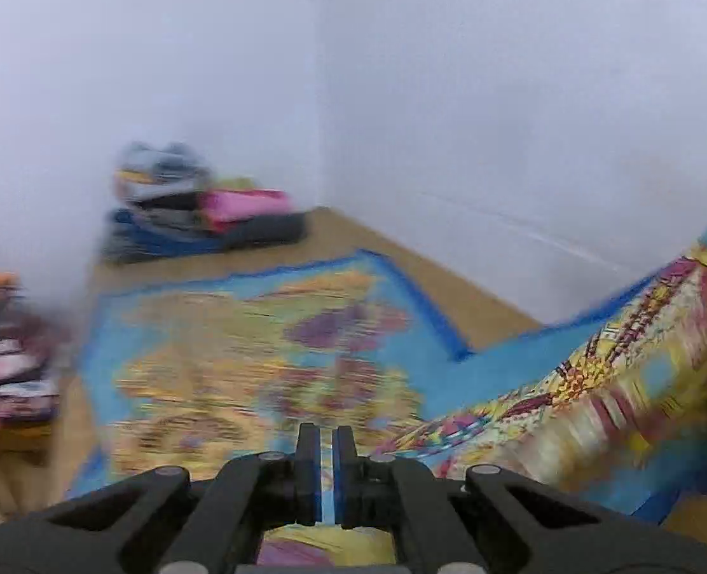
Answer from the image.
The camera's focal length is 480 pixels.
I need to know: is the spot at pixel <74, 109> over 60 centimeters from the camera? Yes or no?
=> Yes.
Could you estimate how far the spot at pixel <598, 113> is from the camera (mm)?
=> 626 millimeters.
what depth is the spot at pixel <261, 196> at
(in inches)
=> 55.7 inches.
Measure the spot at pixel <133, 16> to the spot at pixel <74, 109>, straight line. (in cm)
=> 34.8 centimeters.
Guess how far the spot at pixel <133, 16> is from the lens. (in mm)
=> 1195 millimeters.
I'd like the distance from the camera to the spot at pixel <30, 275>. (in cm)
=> 135.7 centimeters.
